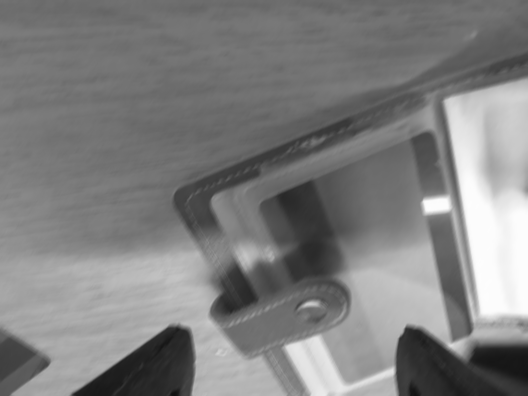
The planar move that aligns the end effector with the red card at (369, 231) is 2.2cm to the right and 2.1cm up.
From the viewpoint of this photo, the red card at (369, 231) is 10.9cm away.
